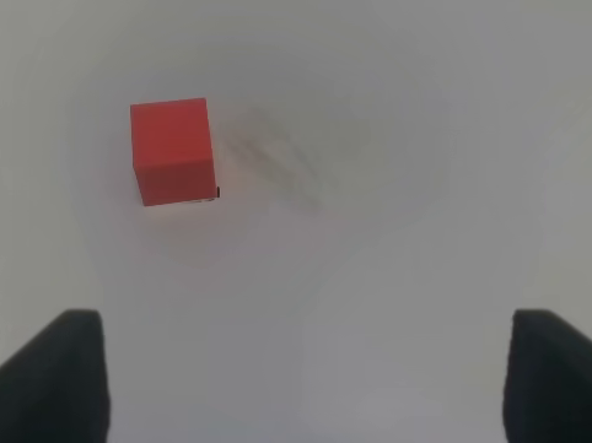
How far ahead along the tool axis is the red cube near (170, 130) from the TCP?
Around 25.5 centimeters
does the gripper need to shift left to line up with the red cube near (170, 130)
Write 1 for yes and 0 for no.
1
